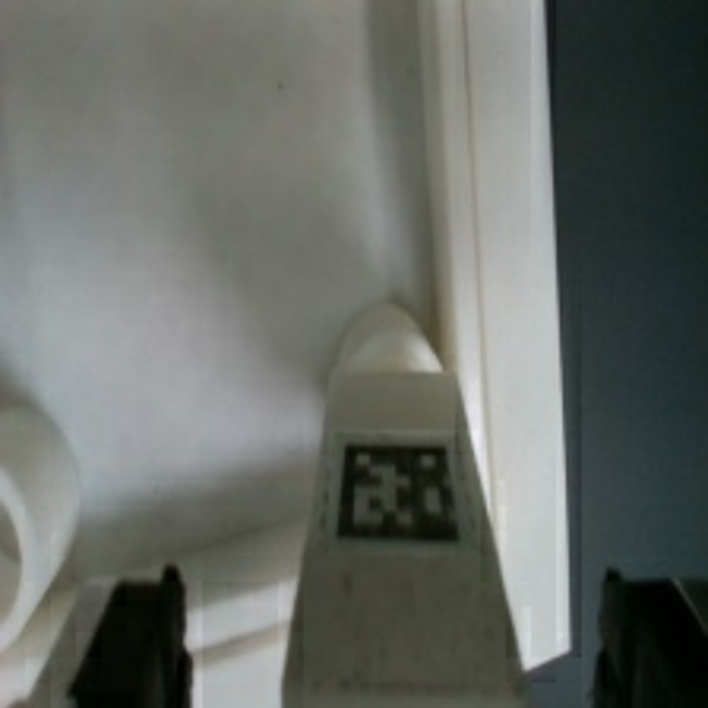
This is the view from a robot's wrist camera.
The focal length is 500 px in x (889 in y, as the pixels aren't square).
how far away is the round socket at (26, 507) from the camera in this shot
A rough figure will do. Looking through the camera, the round socket at (26, 507) is about 13 cm away.
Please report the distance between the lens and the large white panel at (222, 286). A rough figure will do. From where the picture was taken, the large white panel at (222, 286) is about 15 cm away.
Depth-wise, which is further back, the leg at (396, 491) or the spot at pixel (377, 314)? In terms of distance to the camera, between the leg at (396, 491) and the spot at pixel (377, 314) the larger belongs to the spot at pixel (377, 314).
